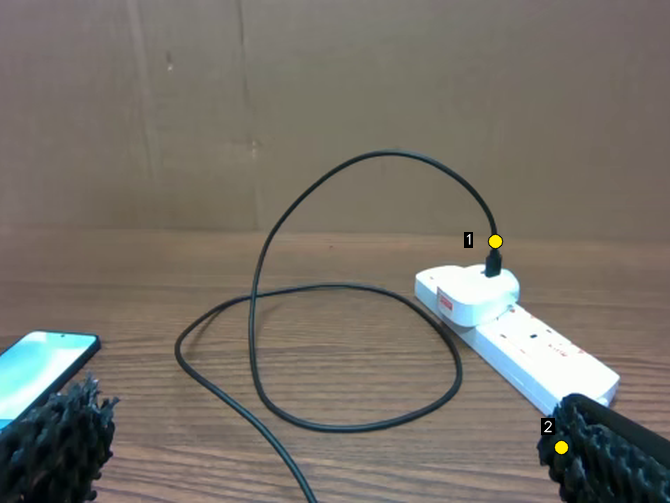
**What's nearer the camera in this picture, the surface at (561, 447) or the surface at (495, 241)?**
That's the surface at (561, 447).

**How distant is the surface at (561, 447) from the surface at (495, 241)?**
About 317 millimeters, straight-line.

